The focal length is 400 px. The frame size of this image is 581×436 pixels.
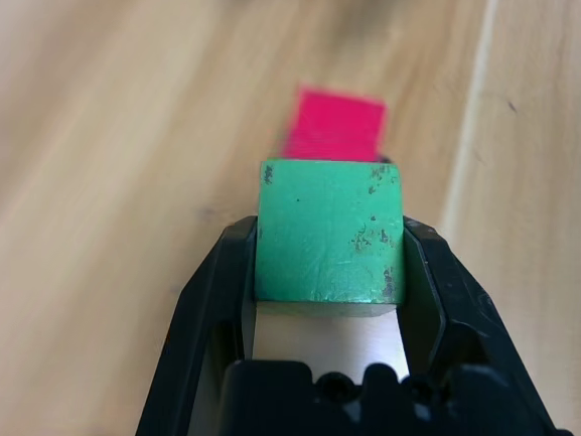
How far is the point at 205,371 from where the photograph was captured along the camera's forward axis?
2.82 inches

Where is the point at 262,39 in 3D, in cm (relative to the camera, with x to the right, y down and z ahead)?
(-1.8, -11.1, 24.7)

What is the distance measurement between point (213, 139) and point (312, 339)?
4.68 inches

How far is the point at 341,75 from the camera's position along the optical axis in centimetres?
23.4

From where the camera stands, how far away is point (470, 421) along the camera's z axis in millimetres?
56

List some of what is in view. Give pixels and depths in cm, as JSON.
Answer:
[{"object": "green block", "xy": [327, 232], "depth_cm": 10.5}]

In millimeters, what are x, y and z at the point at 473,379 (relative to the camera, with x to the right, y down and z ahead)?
(29, 25, 62)

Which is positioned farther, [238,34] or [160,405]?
[238,34]

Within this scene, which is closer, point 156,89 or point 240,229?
point 240,229

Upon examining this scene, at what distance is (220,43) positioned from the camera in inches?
9.72

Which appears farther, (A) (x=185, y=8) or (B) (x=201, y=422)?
(A) (x=185, y=8)

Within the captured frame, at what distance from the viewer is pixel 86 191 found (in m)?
0.21

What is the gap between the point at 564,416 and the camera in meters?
0.16

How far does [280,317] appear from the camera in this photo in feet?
0.60

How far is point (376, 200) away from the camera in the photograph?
10.8 cm

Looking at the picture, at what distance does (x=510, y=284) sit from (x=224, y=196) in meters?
0.14

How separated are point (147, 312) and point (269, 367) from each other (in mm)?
140

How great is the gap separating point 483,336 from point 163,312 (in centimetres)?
14.8
